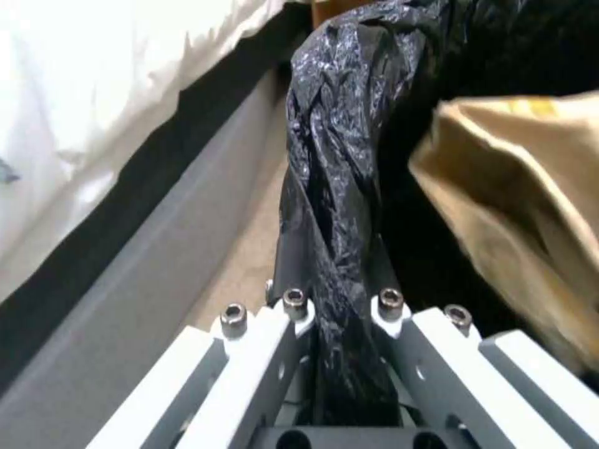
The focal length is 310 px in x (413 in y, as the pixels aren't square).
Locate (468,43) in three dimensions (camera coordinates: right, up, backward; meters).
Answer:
(0.077, 0.063, -0.139)

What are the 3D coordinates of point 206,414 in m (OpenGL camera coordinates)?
(-0.020, -0.030, -0.064)

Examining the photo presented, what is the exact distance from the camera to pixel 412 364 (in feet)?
0.286

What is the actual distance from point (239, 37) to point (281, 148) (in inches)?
14.41

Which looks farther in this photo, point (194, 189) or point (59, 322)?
point (194, 189)

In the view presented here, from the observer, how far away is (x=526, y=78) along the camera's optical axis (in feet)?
0.488

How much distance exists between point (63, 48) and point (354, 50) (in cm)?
37.3

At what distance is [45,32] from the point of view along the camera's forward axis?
32.0 centimetres

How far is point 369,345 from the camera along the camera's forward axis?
0.301 ft

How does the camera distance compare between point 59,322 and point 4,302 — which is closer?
point 4,302

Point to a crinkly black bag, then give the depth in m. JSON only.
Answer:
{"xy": [331, 156], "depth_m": 0.110}

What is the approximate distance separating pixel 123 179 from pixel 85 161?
0.090m

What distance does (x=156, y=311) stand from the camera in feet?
1.749

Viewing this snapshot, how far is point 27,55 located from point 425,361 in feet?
1.361

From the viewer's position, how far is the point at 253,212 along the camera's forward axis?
816mm

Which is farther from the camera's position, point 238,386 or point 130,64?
point 130,64

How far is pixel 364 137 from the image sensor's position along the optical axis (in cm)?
10.9

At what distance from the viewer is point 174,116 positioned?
566 mm

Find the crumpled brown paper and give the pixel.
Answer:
(518,206)
